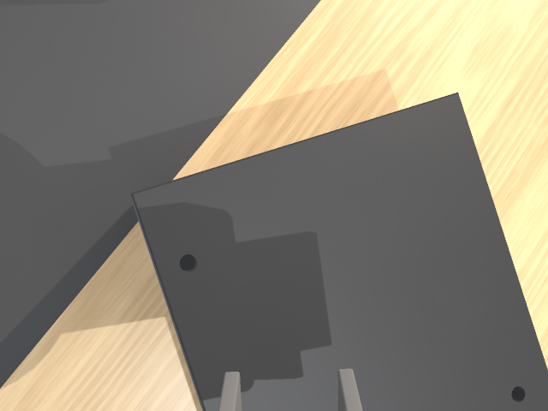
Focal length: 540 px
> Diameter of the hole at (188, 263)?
0.005 m.
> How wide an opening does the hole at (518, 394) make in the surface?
0.005 m.
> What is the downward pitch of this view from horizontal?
76 degrees.
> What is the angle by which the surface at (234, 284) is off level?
0 degrees.
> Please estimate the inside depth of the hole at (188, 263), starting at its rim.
0.006 m.
